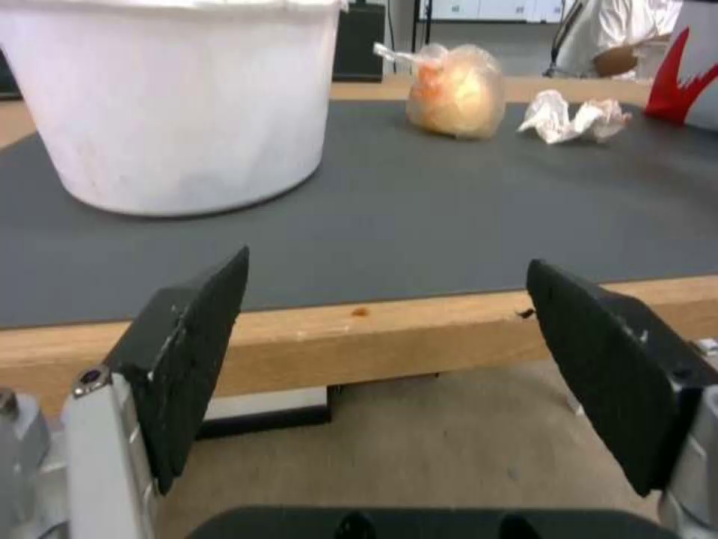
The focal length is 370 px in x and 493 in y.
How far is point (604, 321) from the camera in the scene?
90 millimetres

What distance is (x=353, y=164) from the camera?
0.997 feet

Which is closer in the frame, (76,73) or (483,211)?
(76,73)

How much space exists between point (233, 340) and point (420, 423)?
106.3cm

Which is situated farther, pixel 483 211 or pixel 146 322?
pixel 483 211

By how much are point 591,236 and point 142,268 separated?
254 mm

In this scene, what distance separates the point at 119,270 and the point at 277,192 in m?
0.10

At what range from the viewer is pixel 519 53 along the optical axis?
2938 millimetres

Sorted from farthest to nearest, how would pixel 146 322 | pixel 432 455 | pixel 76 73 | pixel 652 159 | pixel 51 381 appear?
pixel 432 455 → pixel 652 159 → pixel 76 73 → pixel 51 381 → pixel 146 322

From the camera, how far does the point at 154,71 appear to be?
0.17 m

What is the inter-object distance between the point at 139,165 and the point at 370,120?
0.28 meters

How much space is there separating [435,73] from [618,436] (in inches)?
12.82

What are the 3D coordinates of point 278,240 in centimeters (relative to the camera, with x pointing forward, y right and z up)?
(20.2, -4.4, 1.3)

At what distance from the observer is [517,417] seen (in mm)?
1149

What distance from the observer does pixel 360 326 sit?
0.15 meters

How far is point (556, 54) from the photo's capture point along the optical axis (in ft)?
7.00

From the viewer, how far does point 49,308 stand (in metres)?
0.15

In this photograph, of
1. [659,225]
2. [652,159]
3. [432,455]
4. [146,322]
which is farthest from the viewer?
[432,455]

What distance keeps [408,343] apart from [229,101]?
129mm

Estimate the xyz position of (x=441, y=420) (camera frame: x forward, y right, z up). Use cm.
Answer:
(113.7, 26.1, -35.1)

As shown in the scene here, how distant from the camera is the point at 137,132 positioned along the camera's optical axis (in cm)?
18.1

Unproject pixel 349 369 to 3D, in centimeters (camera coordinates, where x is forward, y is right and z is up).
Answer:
(16.1, -0.4, -3.3)
